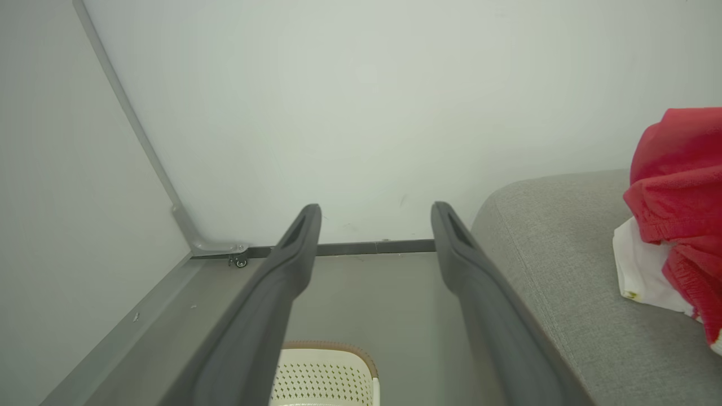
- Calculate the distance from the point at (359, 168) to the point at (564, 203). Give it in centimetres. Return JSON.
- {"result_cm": 51.0}
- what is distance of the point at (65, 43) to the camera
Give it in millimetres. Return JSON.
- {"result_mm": 654}
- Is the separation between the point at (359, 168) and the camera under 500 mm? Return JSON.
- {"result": false}
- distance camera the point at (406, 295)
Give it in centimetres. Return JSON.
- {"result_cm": 77.0}
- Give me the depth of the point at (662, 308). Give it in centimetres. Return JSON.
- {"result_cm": 22.5}
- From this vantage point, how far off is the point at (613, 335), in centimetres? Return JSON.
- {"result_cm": 22.8}
